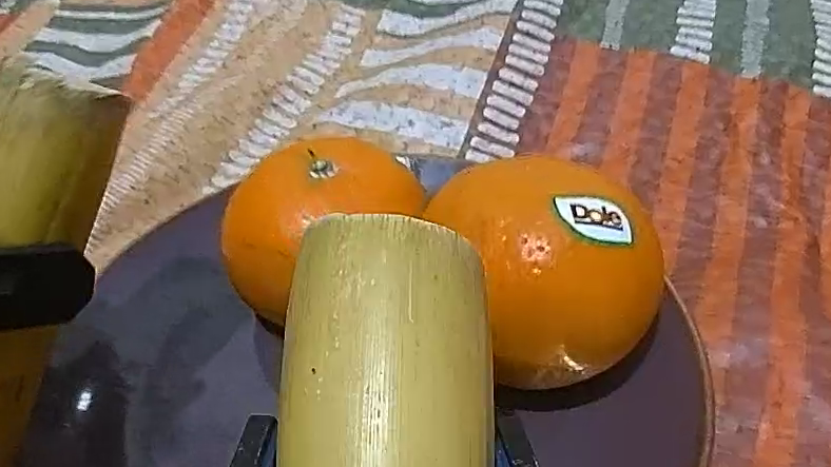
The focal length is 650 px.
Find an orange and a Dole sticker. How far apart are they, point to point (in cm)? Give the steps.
Orange: pixel (575, 273), depth ≈ 14.8 cm
Dole sticker: pixel (593, 216), depth ≈ 14.9 cm
Gap in the image plane ≈ 1.4 cm
Depth gap = 14.9 − 14.8 = 0.1 cm
Distance = √(gap in the image plane² + depth gap²) = √(1.4² + 0.1²) = 1.4 cm
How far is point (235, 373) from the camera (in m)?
0.193
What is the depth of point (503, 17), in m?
0.266
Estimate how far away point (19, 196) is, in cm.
13.1
